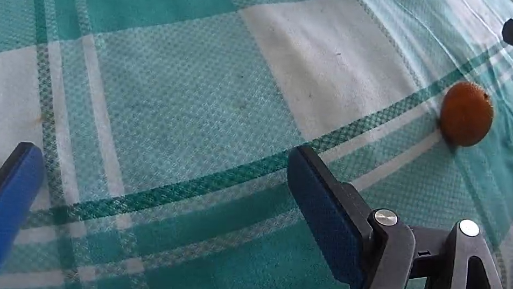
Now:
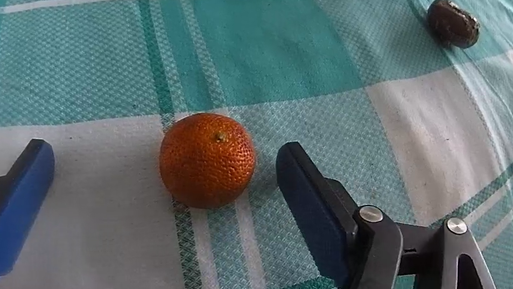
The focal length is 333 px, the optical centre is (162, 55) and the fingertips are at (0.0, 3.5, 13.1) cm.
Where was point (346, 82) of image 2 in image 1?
[216, 7]
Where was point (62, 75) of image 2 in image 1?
out of view
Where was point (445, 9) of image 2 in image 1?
out of view
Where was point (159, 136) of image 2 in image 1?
[33, 61]
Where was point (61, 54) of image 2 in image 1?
out of view
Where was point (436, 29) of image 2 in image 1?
out of view
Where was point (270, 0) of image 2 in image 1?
out of view
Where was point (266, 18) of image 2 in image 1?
out of view
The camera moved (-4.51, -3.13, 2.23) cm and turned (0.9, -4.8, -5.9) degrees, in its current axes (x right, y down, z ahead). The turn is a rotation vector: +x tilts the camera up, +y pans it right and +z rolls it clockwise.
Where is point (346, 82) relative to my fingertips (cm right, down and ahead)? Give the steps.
Same point in image 1: (216, 7)
Lens distortion: too large to triangulate
Depth ≈ 14.4 cm
Right of the camera ≈ 8.9 cm
Down from the camera ≈ 1.3 cm
From the fingertips = (right, down, depth) − fingertips = (8.9, 1.3, 14.4) − (0.0, 3.5, 13.1) = (8.9, -2.2, 1.3) cm
Is that point where the fingertips would close? no
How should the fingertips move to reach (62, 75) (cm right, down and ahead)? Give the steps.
Same point in image 1: out of view, so can't triangulate
Depth ≈ 14.4 cm
Right of the camera ≈ -4.5 cm
Down from the camera ≈ 0.9 cm
From the fingertips = (right, down, depth) − fingertips = (-4.5, 0.9, 14.4) − (0.0, 3.5, 13.1) = (-4.5, -2.6, 1.3) cm
Is that point where the fingertips would close? no
